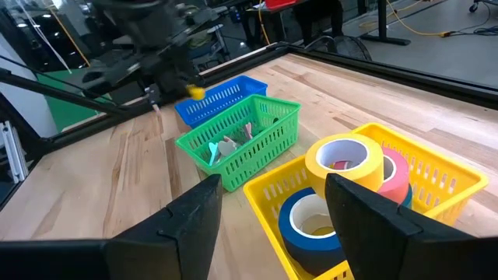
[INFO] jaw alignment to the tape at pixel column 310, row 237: 2.9 cm to the right; 7.2 cm down
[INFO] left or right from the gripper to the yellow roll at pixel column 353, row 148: right
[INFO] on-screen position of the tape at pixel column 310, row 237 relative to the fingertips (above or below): below
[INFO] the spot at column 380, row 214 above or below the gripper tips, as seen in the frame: below
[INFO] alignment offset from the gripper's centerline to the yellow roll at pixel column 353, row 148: 7.5 cm to the right; 2.7 cm down
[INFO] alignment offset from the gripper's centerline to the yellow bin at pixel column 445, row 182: 14.2 cm to the right; 4.5 cm down
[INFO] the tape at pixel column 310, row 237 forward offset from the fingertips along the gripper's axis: 4.8 cm
